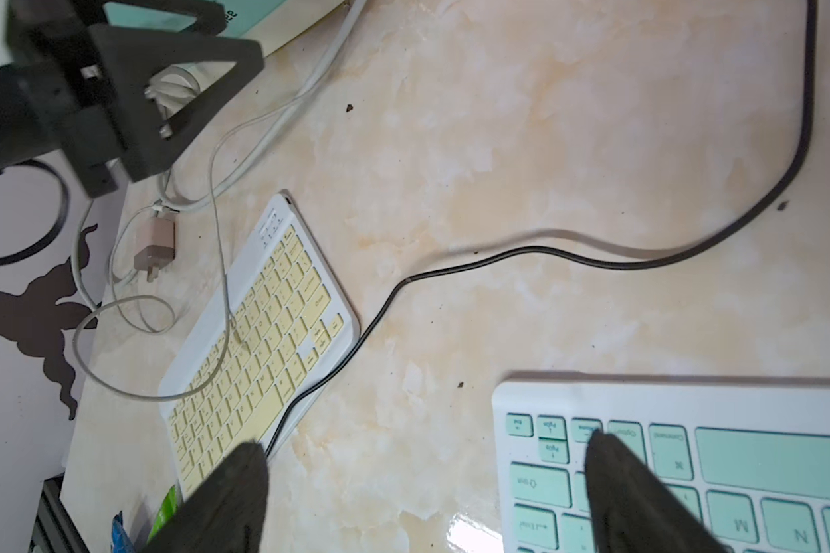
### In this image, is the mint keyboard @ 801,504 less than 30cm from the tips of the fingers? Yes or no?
Yes

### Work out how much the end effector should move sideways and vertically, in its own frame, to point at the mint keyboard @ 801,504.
Right 13.5cm, then down 7.1cm

